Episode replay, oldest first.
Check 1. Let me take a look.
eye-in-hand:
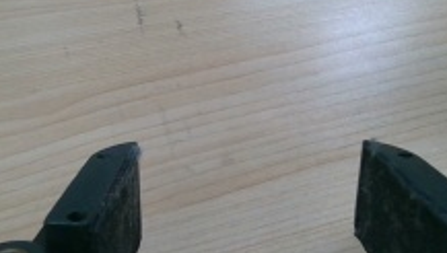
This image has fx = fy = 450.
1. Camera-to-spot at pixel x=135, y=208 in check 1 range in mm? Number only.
104
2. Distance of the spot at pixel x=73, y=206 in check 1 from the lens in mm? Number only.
75
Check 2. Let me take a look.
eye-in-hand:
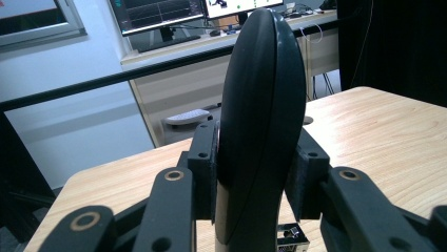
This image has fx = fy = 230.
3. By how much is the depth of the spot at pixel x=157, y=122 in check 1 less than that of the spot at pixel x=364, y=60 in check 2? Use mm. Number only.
1070
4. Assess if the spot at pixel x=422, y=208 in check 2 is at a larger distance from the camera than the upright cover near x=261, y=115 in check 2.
Yes
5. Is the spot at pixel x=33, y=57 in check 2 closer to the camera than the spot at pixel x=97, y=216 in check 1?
No
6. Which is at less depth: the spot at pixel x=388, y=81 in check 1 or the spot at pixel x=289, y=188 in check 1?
spot at pixel x=289, y=188 in check 1
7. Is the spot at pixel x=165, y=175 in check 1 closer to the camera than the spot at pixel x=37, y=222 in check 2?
Yes
